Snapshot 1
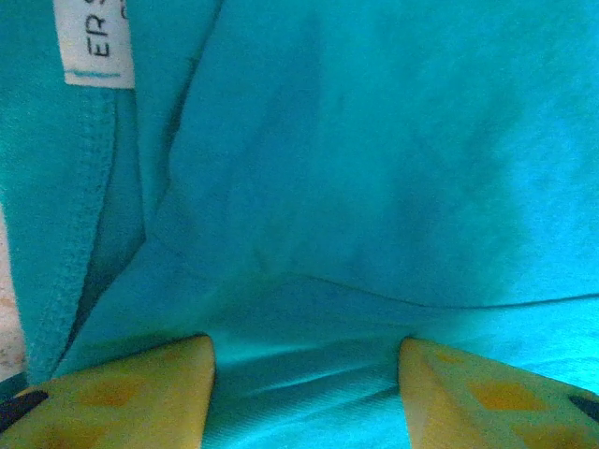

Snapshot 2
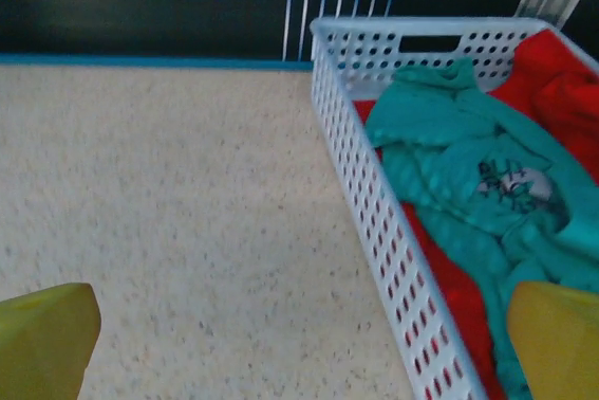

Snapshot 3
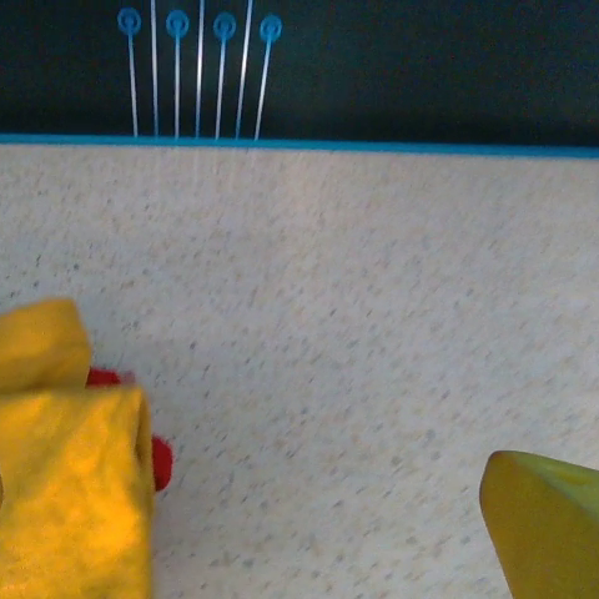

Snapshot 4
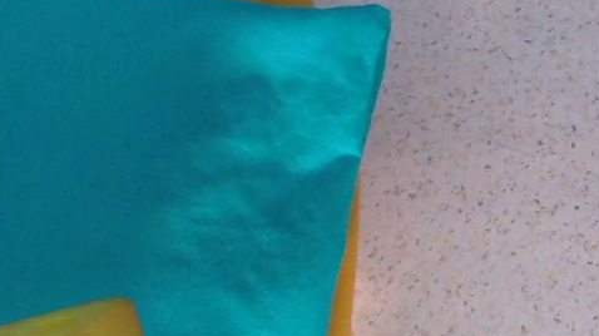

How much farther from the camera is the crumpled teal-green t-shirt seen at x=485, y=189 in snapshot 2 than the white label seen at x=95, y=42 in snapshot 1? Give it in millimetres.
228
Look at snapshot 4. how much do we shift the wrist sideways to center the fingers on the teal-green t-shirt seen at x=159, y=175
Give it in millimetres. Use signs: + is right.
-80
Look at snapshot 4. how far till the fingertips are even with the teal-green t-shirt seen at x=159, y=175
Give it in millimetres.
84
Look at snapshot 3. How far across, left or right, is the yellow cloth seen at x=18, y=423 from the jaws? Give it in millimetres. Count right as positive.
-70
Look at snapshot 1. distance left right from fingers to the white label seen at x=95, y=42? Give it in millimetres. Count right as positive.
-38
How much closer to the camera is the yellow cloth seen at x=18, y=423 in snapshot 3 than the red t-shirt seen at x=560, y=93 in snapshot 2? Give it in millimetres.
196
